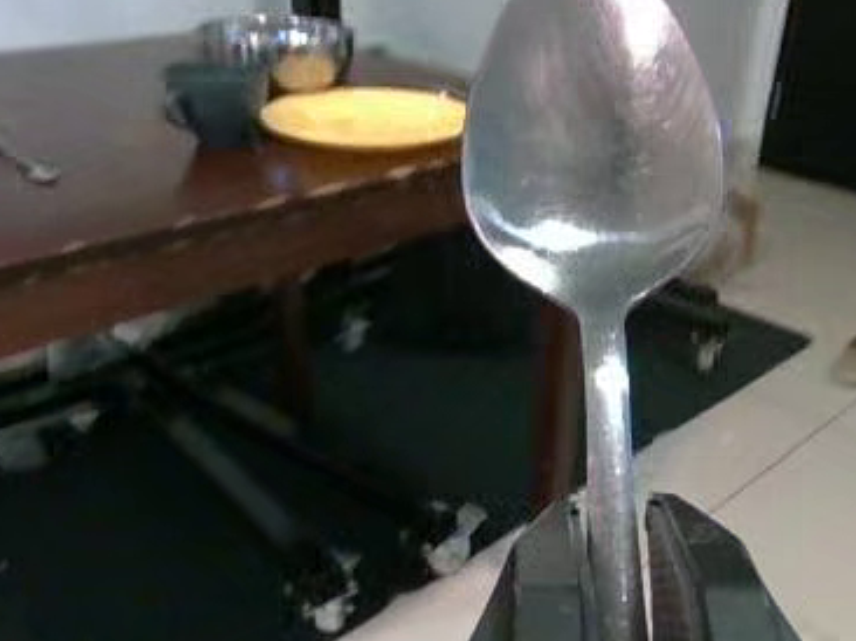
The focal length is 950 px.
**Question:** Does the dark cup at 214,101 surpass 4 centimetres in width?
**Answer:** yes

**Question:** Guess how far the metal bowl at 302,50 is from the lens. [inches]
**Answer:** The z-distance from the camera to the metal bowl at 302,50 is 37.2 inches.

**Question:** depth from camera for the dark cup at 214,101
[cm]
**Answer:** The depth of the dark cup at 214,101 is 81.3 centimetres.

